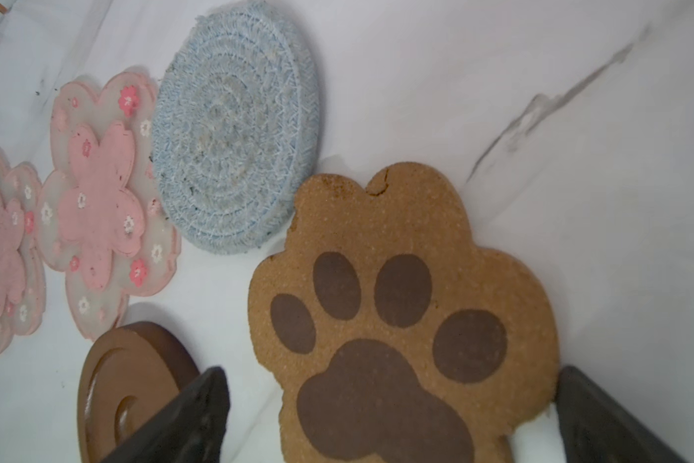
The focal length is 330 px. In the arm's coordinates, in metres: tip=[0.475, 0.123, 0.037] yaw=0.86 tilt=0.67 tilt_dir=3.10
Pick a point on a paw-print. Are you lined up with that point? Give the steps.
Paw-print: pixel (403, 327)
Going straight down, the gripper lands at: (409, 359)
Error right in the image ≈ -0.002 m
Error up in the image ≈ 0.010 m
Image right, in the arm's axes = (cos(yaw), sin(yaw)) = (cos(0.86), sin(0.86)) = (0.652, 0.758)
Image up, in the arm's axes = (-sin(yaw), cos(yaw)) = (-0.758, 0.652)
Move = error right × image right + error up × image up = -0.002 × (0.652, 0.758) + 0.010 × (-0.758, 0.652) = (-0.009, 0.005) m
Target = tip + move = (0.475, 0.123) + (-0.009, 0.005) = (0.466, 0.128) m
Distance to move = √((-0.009)² + 0.005²) = 0.010 m
Lined up (within 0.02 m)? 0.010 < 0.02, so yes
